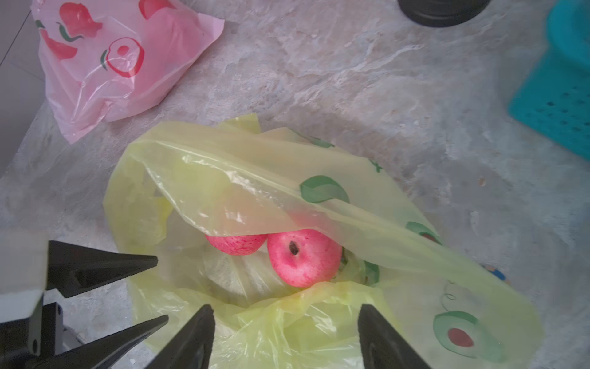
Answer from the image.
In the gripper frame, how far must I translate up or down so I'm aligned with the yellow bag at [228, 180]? Go 3.5 centimetres up.
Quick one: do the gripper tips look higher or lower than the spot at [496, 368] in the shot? The gripper tips are higher in the shot.
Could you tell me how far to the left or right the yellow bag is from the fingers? About 3.9 centimetres to the left.
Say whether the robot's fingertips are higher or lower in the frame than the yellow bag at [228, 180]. In the frame, the robot's fingertips appear lower than the yellow bag at [228, 180].
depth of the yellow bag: It's about 13.4 centimetres away.
